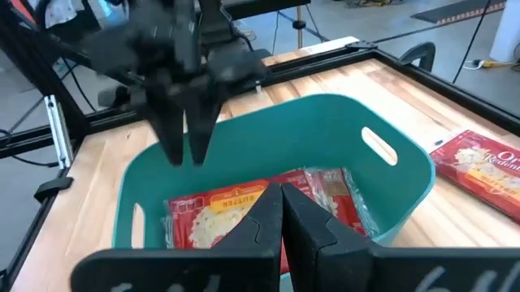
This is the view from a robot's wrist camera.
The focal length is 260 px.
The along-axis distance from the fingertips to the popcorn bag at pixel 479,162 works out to 21.4 centimetres.
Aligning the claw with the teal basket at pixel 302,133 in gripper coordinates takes 4.9 centimetres to the right and 5.0 centimetres down.
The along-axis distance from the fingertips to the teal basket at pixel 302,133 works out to 23.9 centimetres.
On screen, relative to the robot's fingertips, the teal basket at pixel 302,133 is higher.
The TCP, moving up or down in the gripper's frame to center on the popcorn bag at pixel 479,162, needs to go 8.1 centimetres down.
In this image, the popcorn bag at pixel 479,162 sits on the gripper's right.
